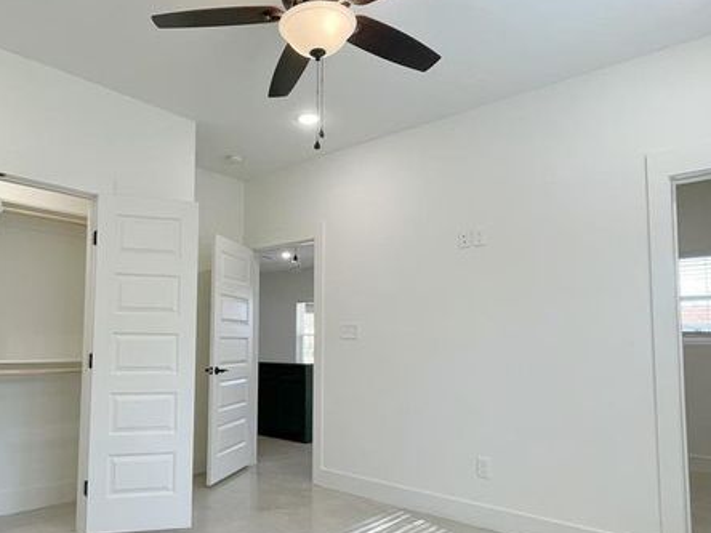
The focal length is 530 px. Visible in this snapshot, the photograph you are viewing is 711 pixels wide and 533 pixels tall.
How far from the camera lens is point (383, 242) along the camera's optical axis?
14.3ft

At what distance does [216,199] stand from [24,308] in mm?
2081

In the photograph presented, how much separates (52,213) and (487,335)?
10.4 ft

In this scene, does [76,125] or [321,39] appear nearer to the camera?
[321,39]

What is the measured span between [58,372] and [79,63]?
2125 millimetres

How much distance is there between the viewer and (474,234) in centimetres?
390

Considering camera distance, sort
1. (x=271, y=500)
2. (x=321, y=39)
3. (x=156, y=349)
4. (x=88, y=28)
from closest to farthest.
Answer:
1. (x=321, y=39)
2. (x=88, y=28)
3. (x=156, y=349)
4. (x=271, y=500)

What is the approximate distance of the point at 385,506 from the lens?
12.9 feet

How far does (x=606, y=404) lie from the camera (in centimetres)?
327

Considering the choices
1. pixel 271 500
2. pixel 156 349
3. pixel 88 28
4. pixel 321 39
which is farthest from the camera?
pixel 271 500

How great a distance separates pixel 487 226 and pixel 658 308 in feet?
3.70

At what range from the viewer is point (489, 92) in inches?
148

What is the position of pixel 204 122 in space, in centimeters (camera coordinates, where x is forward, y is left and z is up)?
(398, 116, 107)

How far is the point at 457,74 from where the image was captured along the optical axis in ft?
11.5

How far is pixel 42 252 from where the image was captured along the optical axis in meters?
3.72

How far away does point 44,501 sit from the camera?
137 inches

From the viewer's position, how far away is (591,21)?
119 inches

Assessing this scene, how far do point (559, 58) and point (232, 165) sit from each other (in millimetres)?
2766

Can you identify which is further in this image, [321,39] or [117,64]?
[117,64]

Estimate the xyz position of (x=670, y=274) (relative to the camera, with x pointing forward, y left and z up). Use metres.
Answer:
(3.18, -1.65, -0.06)

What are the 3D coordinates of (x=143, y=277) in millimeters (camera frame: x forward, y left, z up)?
(3271, 1375, -75)

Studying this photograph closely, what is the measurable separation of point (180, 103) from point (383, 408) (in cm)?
270

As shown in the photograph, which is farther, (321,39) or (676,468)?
(676,468)
